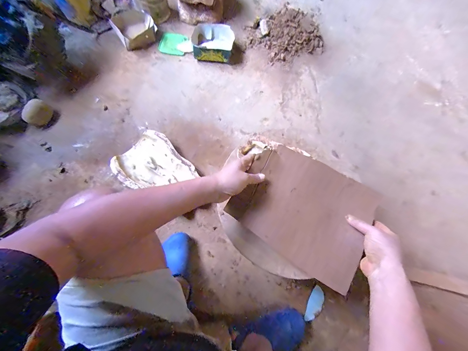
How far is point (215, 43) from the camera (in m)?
1.024
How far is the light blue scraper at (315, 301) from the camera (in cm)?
72.7
